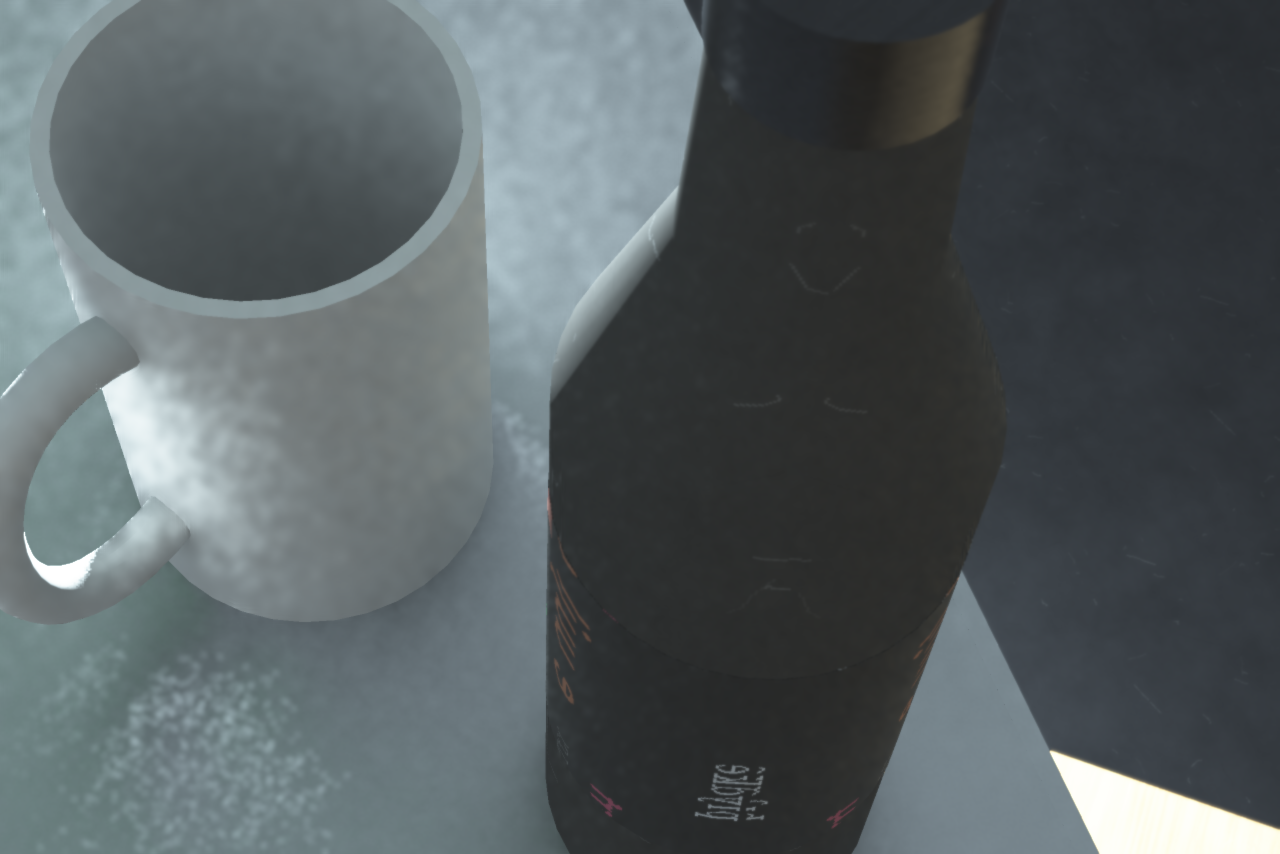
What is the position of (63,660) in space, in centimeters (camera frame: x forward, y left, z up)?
(42.7, 10.7, -4.3)

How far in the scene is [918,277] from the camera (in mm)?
255

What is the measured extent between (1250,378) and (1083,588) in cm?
23.9

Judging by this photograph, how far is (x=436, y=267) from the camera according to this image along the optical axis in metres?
0.353

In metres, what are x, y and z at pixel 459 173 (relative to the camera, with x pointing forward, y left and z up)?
(0.352, 0.028, 0.039)

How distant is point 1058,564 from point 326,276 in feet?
4.425

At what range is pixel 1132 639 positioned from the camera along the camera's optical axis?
5.611ft

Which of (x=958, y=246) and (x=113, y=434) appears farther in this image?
(x=958, y=246)

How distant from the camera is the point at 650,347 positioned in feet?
0.894

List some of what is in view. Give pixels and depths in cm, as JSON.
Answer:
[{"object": "mug", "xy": [262, 400], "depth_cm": 35.9}]

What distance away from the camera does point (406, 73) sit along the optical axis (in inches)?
14.99

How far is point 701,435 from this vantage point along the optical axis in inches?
10.71

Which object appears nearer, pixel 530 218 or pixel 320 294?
pixel 320 294

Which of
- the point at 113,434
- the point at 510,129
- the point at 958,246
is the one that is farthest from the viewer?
the point at 958,246

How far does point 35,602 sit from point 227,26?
10.0 centimetres

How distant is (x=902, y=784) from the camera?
42.2 centimetres

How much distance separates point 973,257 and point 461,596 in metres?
1.474

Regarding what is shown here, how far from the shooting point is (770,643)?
0.297 metres
